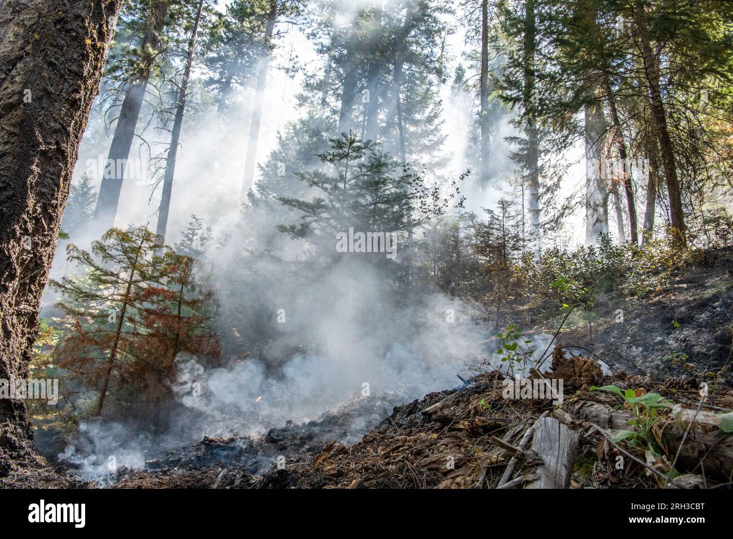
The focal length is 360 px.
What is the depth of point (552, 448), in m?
1.842
